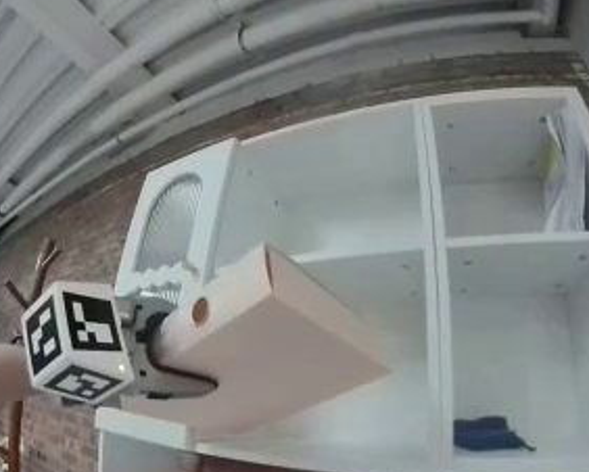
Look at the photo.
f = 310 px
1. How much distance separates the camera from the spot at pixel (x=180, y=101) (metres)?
around 1.439 m
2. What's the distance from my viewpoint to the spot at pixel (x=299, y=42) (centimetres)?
around 119.5 cm
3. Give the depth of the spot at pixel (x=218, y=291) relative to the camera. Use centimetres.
around 28.9 cm
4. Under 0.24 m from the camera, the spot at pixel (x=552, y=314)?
no
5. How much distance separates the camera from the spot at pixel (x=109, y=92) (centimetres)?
around 147.9 cm
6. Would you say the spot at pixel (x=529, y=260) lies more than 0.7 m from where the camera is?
no
